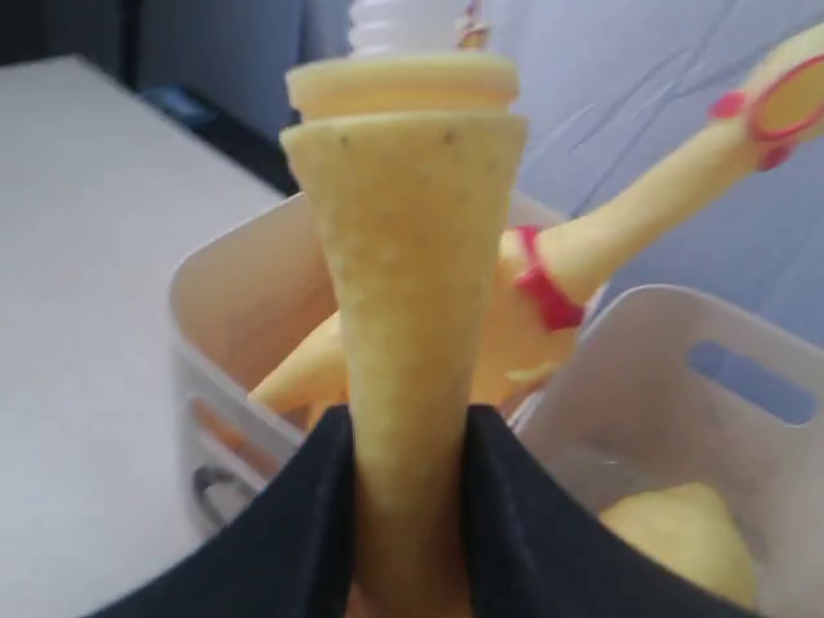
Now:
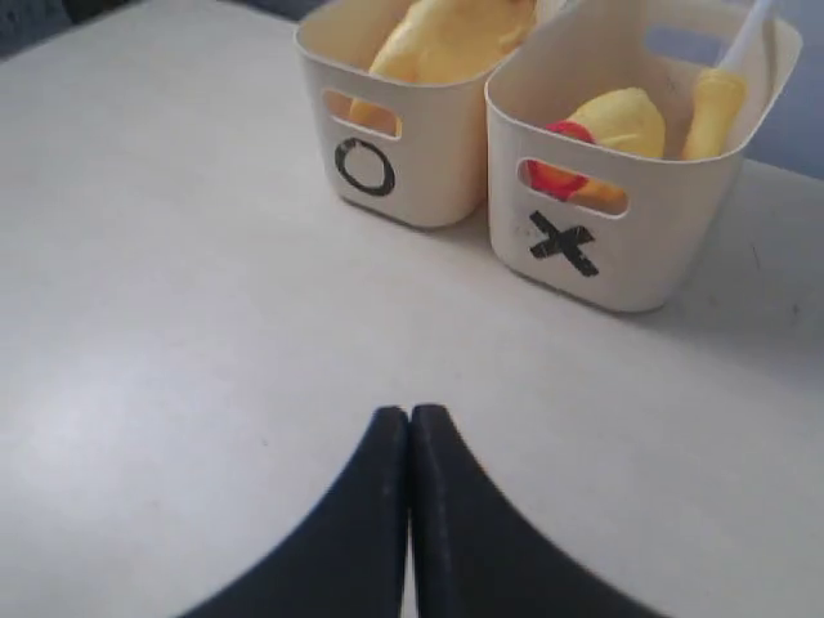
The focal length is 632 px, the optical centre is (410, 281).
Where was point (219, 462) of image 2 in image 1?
out of view
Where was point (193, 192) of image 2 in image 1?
out of view
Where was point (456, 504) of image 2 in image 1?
on the gripper
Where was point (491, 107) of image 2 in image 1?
hidden
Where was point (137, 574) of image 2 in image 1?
out of view
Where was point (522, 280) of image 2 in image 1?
out of view
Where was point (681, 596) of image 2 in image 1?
out of view
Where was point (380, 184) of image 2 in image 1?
hidden
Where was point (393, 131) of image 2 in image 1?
hidden
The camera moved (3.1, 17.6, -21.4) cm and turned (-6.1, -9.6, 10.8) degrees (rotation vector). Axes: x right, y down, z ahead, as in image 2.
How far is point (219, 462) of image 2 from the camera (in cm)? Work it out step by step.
Same point in image 1: out of view, so can't triangulate
Depth ≈ 41.6 cm
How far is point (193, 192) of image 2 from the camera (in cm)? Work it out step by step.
Same point in image 1: out of view, so can't triangulate
Depth ≈ 63.1 cm
